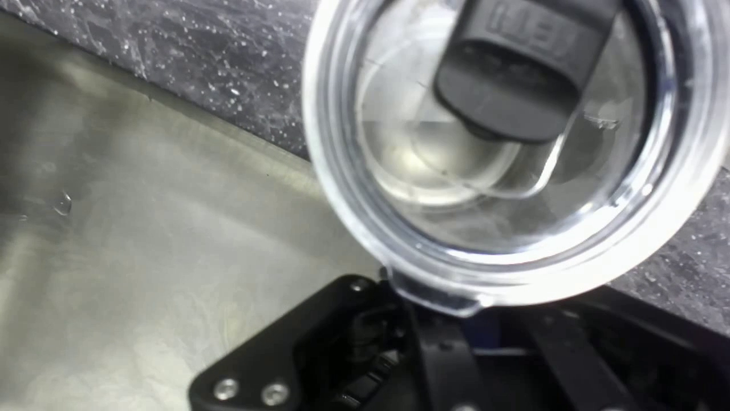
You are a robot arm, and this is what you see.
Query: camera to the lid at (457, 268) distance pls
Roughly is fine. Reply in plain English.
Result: The camera sees the lid at (457, 268) at a depth of 98 mm.
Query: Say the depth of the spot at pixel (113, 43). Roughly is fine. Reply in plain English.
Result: Seen from the camera, the spot at pixel (113, 43) lies at a depth of 181 mm.
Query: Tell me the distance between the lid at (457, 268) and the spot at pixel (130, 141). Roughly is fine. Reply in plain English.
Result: The straight-line distance between the lid at (457, 268) and the spot at pixel (130, 141) is 309 mm.
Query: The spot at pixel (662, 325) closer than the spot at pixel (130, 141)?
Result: Yes
